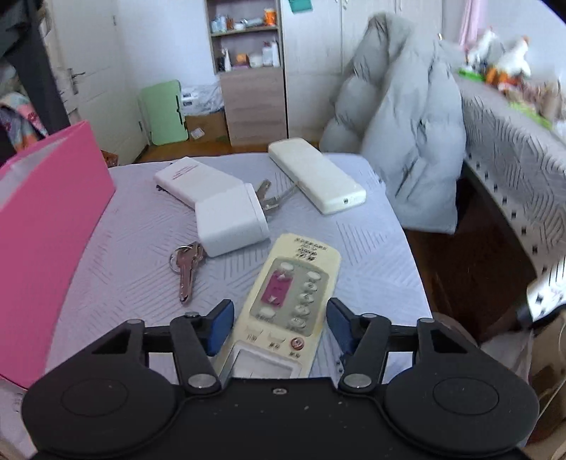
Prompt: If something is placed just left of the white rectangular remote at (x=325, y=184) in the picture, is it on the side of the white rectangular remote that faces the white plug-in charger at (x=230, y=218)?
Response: Yes

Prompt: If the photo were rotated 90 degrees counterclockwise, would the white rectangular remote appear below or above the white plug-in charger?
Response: Above

